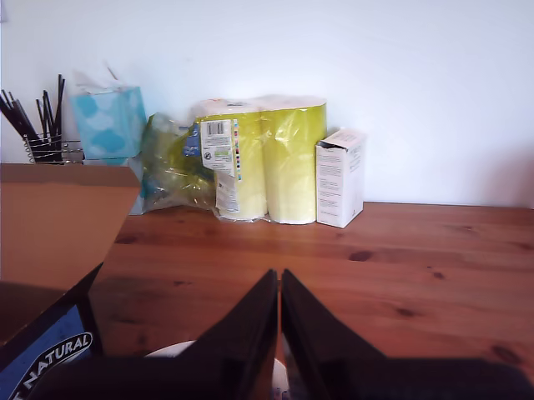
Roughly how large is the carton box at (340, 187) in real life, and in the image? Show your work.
Real size ~ 17.4 cm
Edges: (340, 130), (340, 227)
Size in the image = 227 - 130 = 97 px
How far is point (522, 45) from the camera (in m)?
0.61
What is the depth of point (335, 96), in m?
0.70
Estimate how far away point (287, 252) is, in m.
0.61
